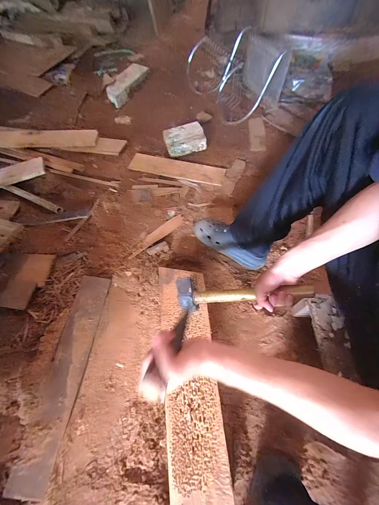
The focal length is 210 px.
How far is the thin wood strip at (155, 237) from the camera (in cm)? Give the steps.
Edges: (128, 257), (183, 219)
Actual span parallel to the image plane ~ 23.6 cm
Span in pixels = sqrt((183 - 128)**2 + (257 - 219)**2) = 67 px
Depth = focal length * actual span / span in pixels = 210 * 23.6 / 67 = 74.0 cm
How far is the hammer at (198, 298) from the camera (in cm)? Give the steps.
Edges: (177, 294), (314, 294)
Actual span parallel to the image plane ~ 30.6 cm
Span in pixels = 314 - 177 = 137 px
Depth = focal length * actual span / span in pixels = 210 * 30.6 / 137 = 46.9 cm
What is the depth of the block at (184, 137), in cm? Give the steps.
Edges: (165, 145), (205, 134)
Actual span parallel to the image plane ~ 18.1 cm
Span in pixels = sqrt((205 - 165)**2 + (145 - 134)**2) = 41 px
Depth = focal length * actual span / span in pixels = 210 * 18.1 / 41 = 92.7 cm
